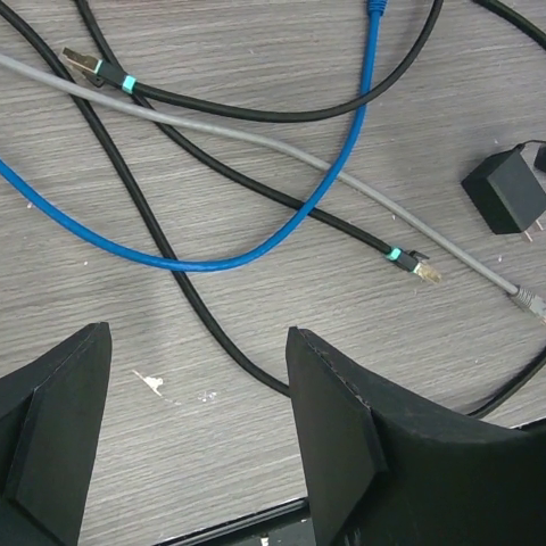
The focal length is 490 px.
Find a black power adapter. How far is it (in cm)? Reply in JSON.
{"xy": [502, 187], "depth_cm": 33.1}
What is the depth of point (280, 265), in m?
0.320
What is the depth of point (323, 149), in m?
0.327
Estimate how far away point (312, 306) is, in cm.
32.6
